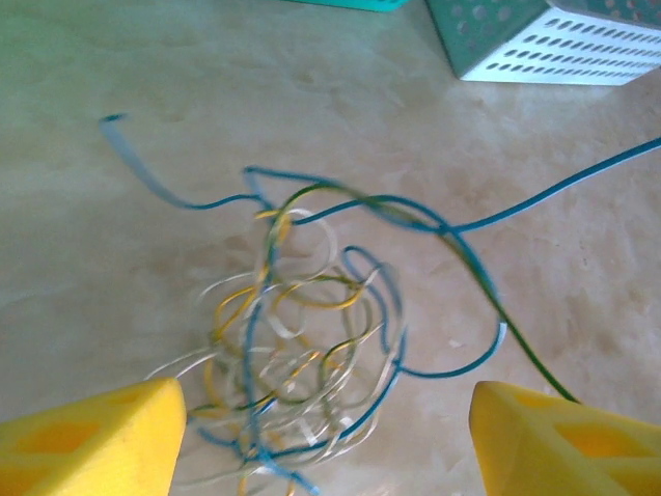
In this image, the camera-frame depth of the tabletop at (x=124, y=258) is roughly 17 cm.
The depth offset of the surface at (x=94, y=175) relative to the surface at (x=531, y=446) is 11 cm.
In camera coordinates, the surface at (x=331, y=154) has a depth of 24 cm.
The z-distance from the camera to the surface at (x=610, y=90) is 44 cm.
